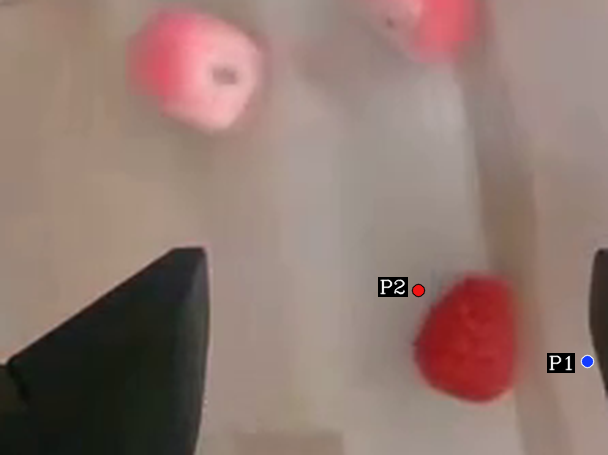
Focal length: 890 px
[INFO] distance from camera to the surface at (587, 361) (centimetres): 20
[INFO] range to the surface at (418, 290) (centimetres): 21
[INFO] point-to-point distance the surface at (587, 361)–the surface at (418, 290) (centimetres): 4
